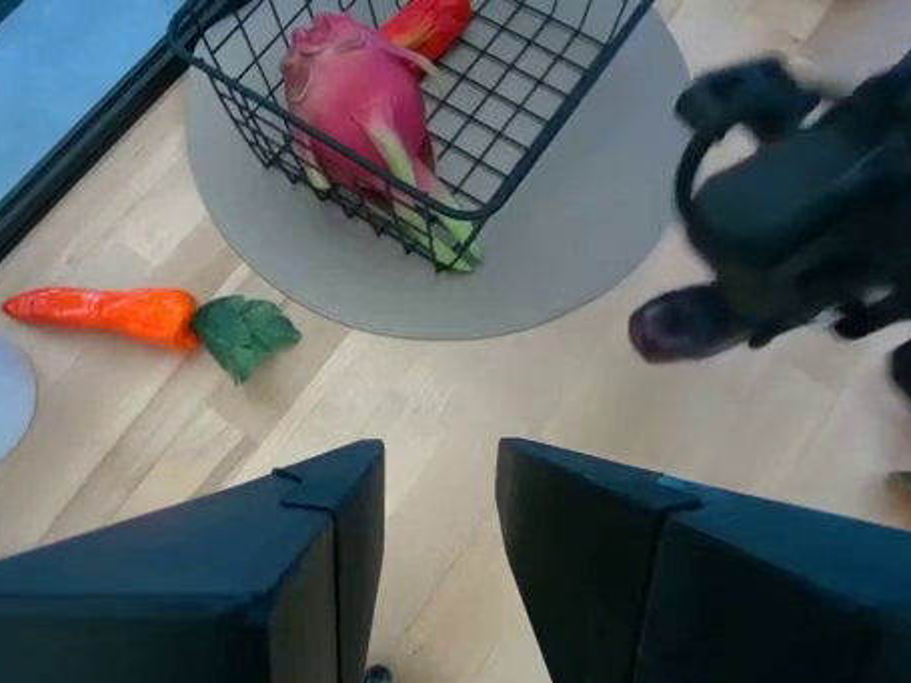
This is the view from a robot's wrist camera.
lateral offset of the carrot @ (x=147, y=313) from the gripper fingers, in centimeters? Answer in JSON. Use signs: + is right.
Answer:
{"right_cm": -15.8}
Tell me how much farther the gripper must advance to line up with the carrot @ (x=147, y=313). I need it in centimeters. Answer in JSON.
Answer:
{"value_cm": 30.1}
